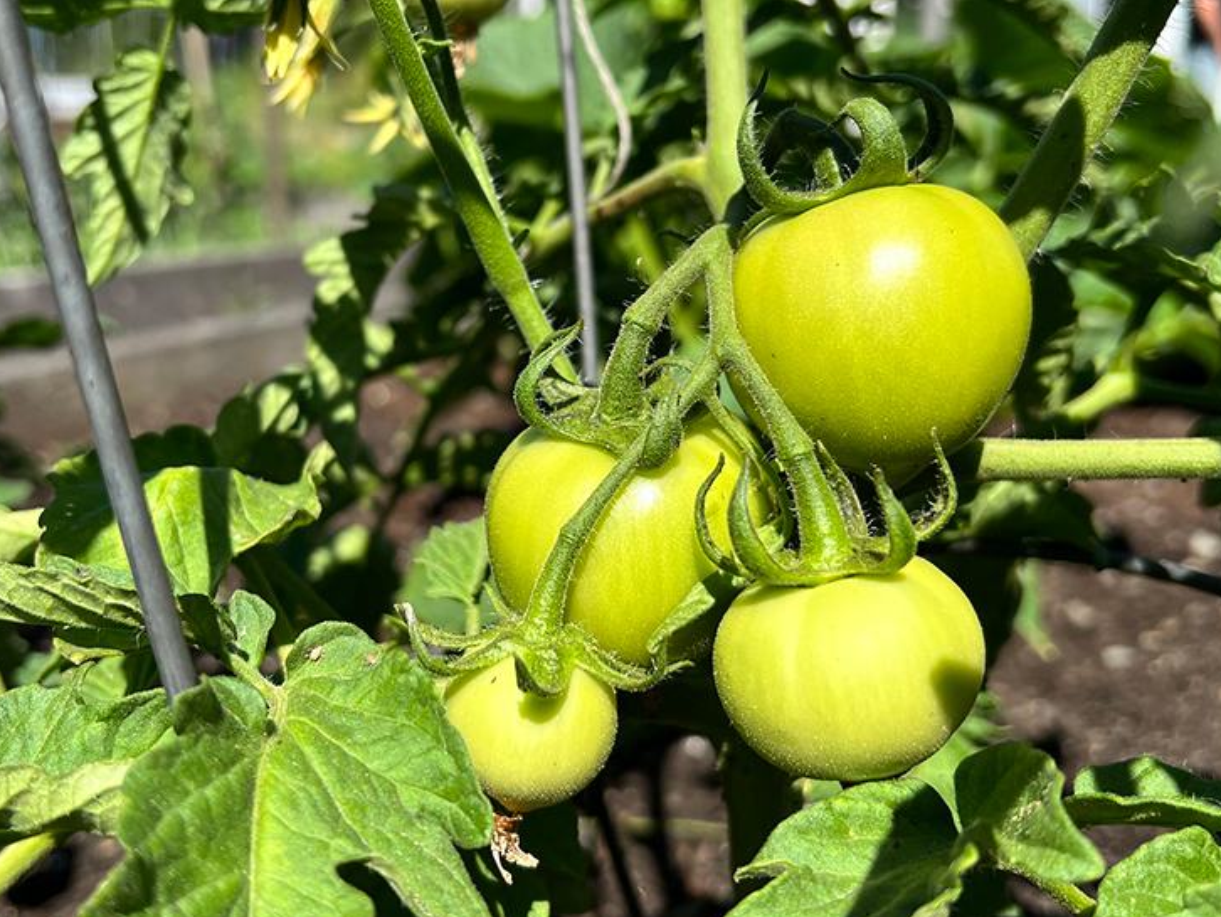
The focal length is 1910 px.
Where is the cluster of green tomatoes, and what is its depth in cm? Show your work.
Pixel: (868, 404)
Edge pixels: (525, 808), (989, 212)
Size in the image = √((989 - 525)² + (808 - 212)²) = 755 px
Physical size ≈ 16.1 cm
Depth = focal length × physical size / size in the image = 1910 × 16.1 / 755 = 40.7 cm
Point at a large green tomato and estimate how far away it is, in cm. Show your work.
Pixel: (885, 320)
Edge pixels: (737, 290), (1023, 347)
Size in the image = √((1023 - 737)² + (347 - 290)²) = 292 px
Physical size ≈ 6.2 cm
Depth = focal length × physical size / size in the image = 1910 × 6.2 / 292 = 40.6 cm
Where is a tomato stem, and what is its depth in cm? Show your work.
Pixel: (779, 426)
Edge pixels: (712, 244), (840, 561)
Size in the image = √((840 - 712)² + (561 - 244)²) = 342 px
Physical size ≈ 7.3 cm
Depth = focal length × physical size / size in the image = 1910 × 7.3 / 342 = 40.8 cm
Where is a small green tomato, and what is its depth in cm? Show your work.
Pixel: (623, 535)
Edge pixels: (488, 535), (764, 515)
Size in the image = √((764 - 488)² + (535 - 515)²) = 277 px
Physical size ≈ 6.1 cm
Depth = focal length × physical size / size in the image = 1910 × 6.1 / 277 = 42.1 cm
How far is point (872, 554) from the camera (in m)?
0.41
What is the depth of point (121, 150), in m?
0.61
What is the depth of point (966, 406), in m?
0.41
